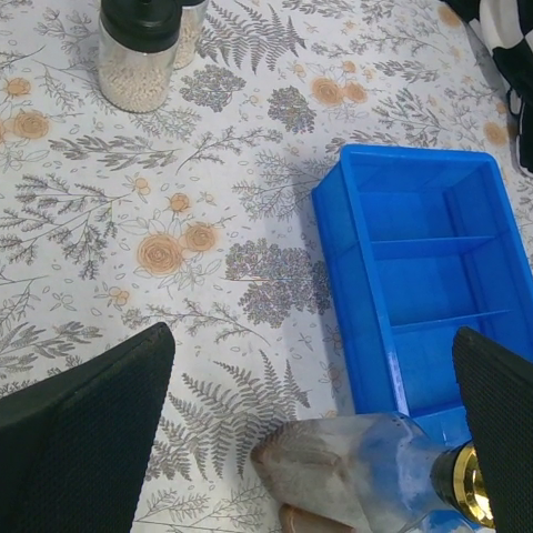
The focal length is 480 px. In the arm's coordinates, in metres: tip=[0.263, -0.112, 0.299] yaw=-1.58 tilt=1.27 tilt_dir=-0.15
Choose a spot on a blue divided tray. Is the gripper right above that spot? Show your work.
Blue divided tray: at (399, 280)
Spot straight below the gripper: (178, 407)
Offset right in the image ~ 0.220 m
Offset up in the image ~ 0.143 m
Image right, in the arm's axes = (cos(yaw), sin(yaw)) = (cos(-1.58), sin(-1.58)) = (-0.009, -1.000)
Image up, in the arm's axes = (-sin(yaw), cos(yaw)) = (1.000, -0.009)
Move = offset right * image right + offset up * image up = 0.220 * (-0.009, -1.000) + 0.143 * (1.000, -0.009) = (0.141, -0.221) m
Target = tip + move = (0.263, -0.112) + (0.141, -0.221) = (0.404, -0.333) m
Length of the move = sqrt(0.141**2 + (-0.221)**2) = 0.262 m
Lined up (within 0.02 m)? 0.262 >= 0.02, so no
